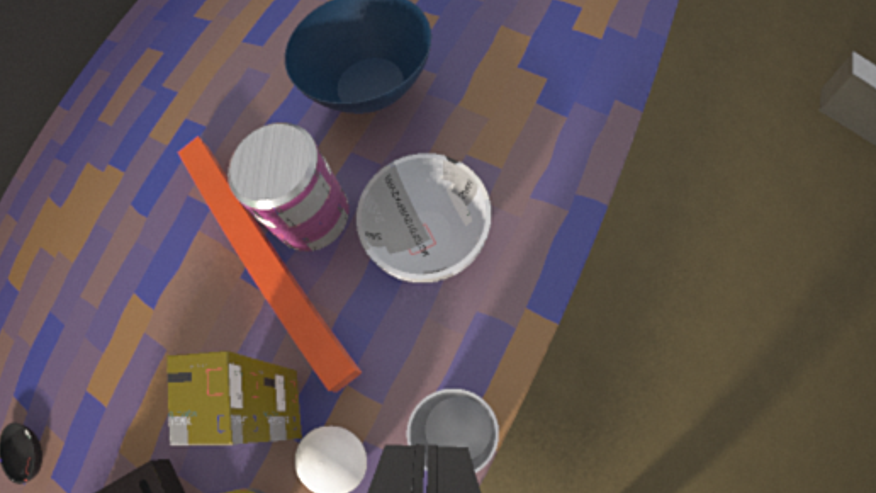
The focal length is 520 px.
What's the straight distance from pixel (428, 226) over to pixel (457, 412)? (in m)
About 0.16 meters
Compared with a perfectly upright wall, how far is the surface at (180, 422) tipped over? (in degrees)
About 90 deg
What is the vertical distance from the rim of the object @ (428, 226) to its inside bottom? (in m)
About 0.04 meters
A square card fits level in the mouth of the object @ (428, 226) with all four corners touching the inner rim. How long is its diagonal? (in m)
About 0.10 meters
